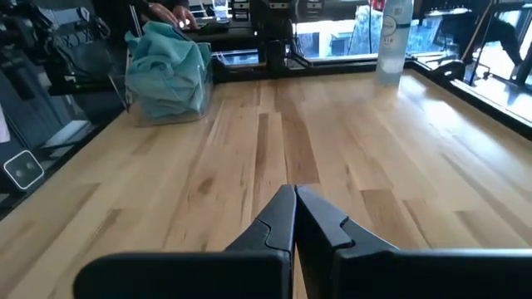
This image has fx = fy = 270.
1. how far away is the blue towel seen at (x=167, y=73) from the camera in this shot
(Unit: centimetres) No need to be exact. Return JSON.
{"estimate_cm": 47}
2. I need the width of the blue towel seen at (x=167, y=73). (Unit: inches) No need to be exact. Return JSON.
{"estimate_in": 5}
